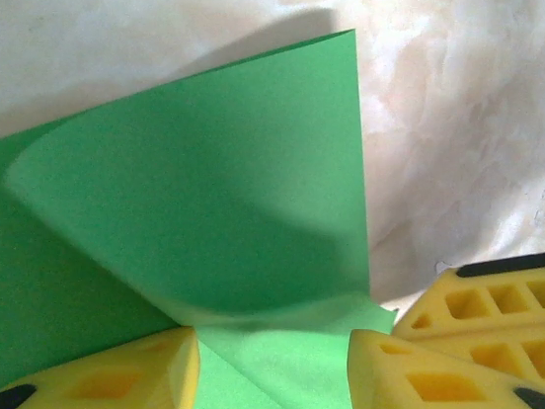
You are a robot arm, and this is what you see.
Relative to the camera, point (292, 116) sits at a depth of 9.1 centimetres.
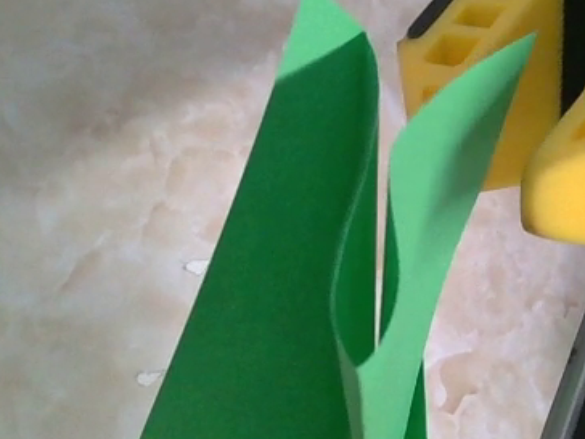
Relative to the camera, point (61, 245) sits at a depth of 24.2 centimetres.
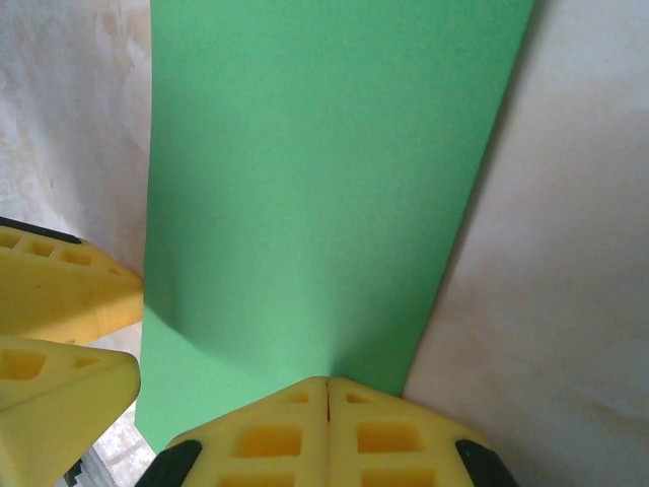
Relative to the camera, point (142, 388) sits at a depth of 17.8 centimetres.
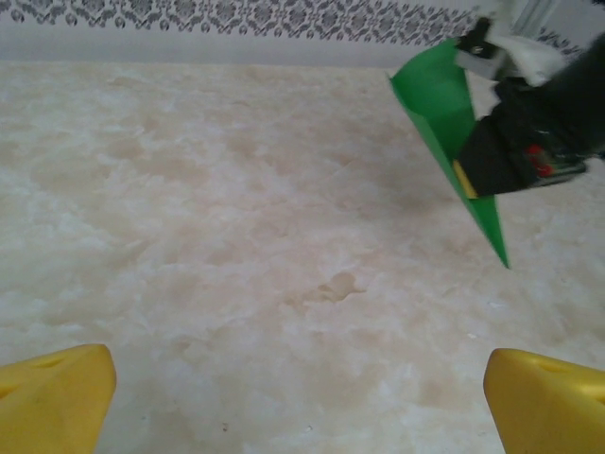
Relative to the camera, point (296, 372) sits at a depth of 28.5 centimetres.
